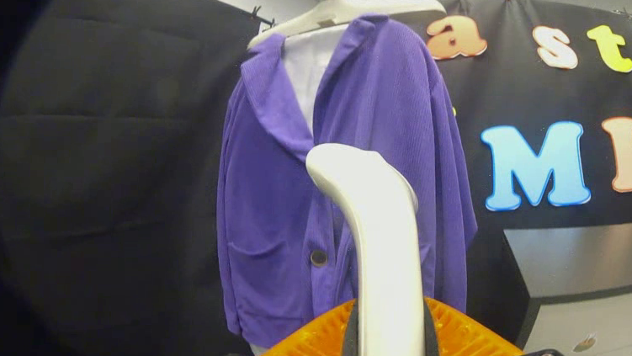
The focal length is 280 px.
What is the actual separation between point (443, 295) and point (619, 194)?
79.6cm

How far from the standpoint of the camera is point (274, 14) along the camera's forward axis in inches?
75.08

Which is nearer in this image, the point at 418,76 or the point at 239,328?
the point at 418,76

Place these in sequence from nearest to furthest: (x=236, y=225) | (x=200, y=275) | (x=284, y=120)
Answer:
(x=284, y=120), (x=236, y=225), (x=200, y=275)

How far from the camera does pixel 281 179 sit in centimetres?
38.0

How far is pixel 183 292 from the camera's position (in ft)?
2.692

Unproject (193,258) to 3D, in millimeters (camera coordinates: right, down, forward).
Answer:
(-453, 316, 880)

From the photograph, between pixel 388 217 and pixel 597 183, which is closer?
pixel 388 217

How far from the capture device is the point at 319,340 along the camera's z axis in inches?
3.75

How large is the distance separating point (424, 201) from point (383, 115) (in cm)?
13.1

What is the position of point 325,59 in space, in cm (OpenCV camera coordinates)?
(0.4, -21.0, 39.4)

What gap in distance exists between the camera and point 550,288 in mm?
204

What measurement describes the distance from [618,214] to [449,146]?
78.7cm

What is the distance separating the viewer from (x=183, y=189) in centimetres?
89.9

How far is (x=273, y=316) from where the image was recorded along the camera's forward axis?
373mm

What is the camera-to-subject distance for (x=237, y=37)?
1163 mm

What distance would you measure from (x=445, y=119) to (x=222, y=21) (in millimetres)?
1275
